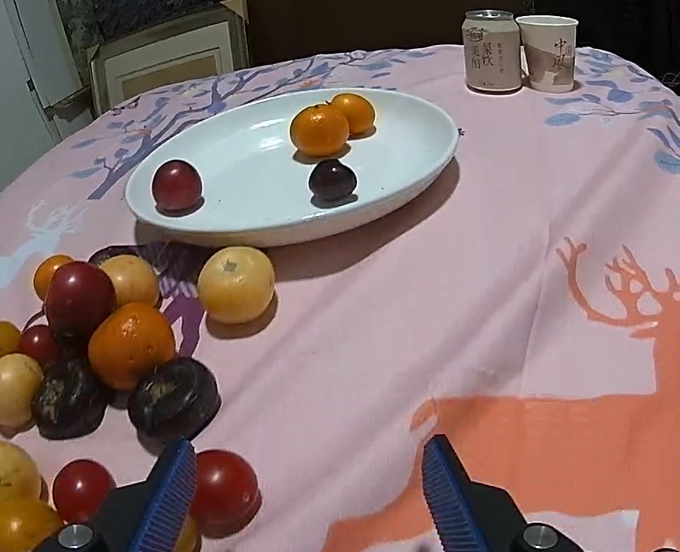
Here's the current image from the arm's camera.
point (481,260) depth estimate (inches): 9.9
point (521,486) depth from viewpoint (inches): 6.0
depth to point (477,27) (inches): 17.4
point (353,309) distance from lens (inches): 9.4
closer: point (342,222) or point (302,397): point (302,397)
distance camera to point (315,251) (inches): 11.4
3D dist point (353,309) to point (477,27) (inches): 14.9
